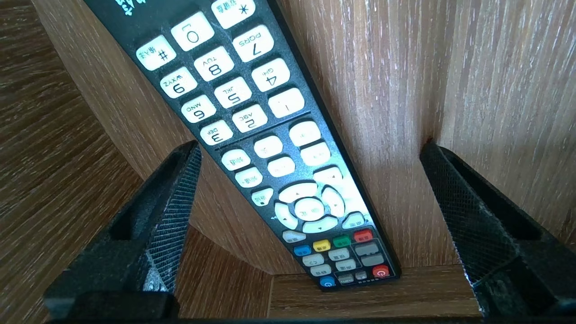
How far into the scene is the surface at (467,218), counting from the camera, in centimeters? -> 8.4 cm
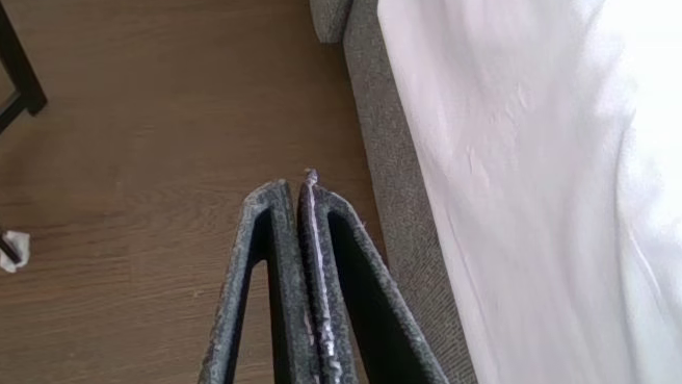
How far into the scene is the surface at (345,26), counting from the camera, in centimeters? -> 84.0 cm
